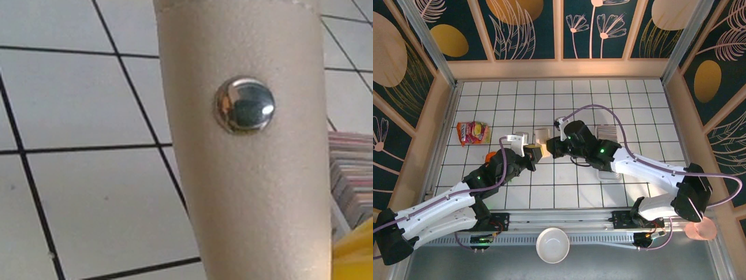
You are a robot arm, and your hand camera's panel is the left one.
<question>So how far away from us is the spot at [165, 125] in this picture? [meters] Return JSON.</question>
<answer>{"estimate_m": 0.439}</answer>
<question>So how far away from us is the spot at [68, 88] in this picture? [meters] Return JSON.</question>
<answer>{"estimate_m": 0.426}</answer>
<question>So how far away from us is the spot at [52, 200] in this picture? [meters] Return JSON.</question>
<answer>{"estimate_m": 0.352}</answer>
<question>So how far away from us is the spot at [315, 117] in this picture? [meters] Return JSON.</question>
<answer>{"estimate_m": 0.066}</answer>
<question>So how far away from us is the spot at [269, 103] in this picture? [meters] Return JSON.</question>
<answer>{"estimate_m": 0.062}</answer>
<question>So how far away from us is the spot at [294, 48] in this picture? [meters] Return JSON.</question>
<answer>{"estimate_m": 0.064}</answer>
